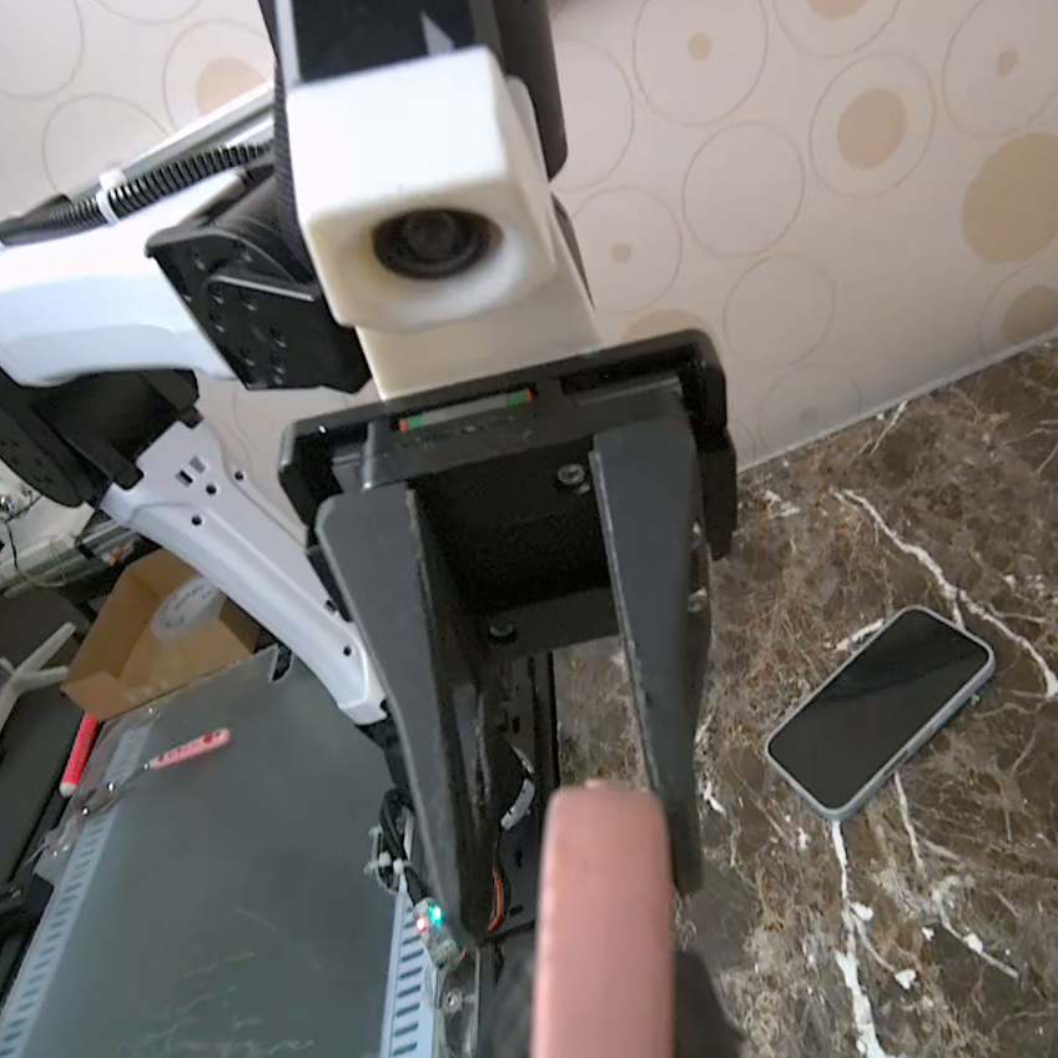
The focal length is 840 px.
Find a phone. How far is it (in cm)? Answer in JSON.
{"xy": [845, 740], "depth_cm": 54.2}
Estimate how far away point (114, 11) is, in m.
0.59
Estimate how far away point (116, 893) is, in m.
0.72
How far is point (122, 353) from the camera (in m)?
0.33
